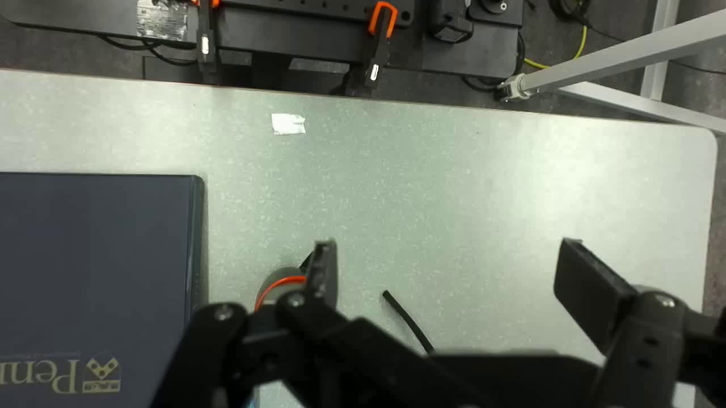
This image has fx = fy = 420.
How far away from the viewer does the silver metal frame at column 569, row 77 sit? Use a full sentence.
The z-distance from the camera to the silver metal frame at column 569, row 77 is 1.050 m.
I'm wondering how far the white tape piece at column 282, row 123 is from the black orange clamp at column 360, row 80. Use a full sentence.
The distance of the black orange clamp at column 360, row 80 from the white tape piece at column 282, row 123 is about 0.120 m.
